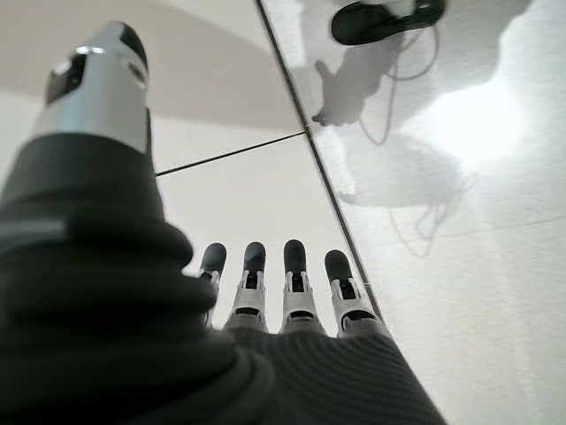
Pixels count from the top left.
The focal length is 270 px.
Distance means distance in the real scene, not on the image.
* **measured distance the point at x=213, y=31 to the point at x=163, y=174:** 25.3cm
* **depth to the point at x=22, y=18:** 20.8cm
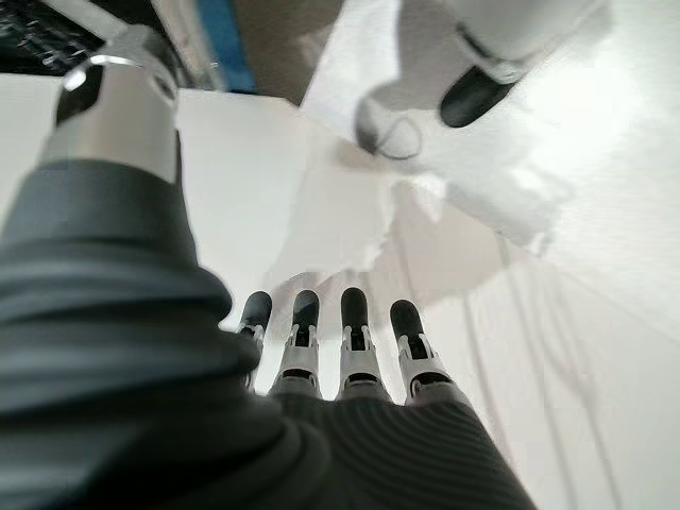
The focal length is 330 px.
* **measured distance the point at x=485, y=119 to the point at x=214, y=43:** 40.3cm
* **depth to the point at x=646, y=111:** 45.7cm
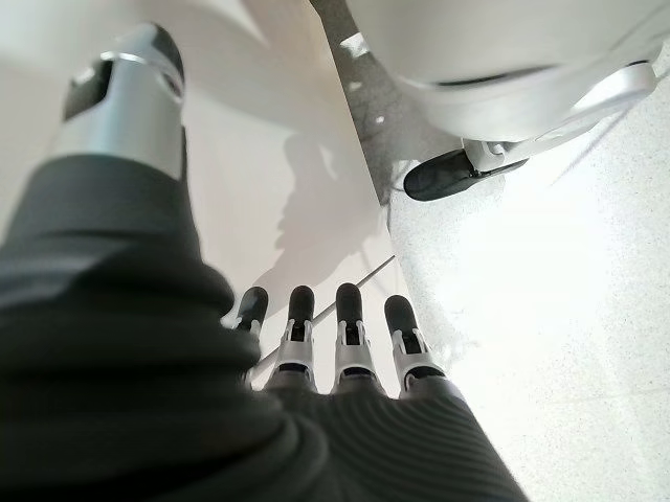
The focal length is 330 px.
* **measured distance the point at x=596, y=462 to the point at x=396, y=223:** 46.9cm
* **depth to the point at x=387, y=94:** 56.2cm
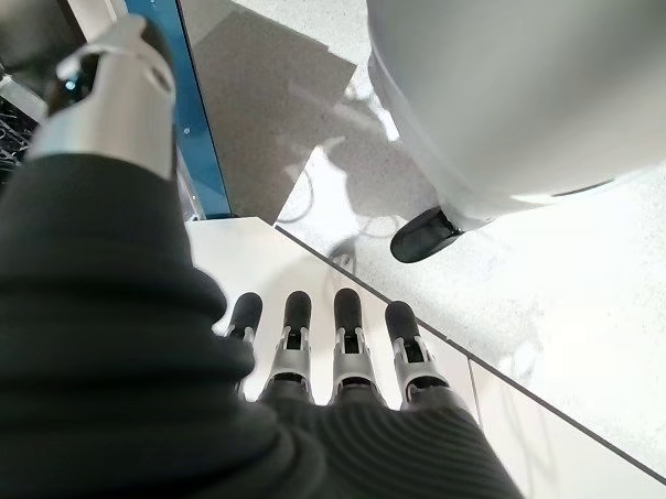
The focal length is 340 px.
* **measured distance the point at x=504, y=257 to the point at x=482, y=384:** 21.3cm
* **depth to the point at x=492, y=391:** 44.7cm
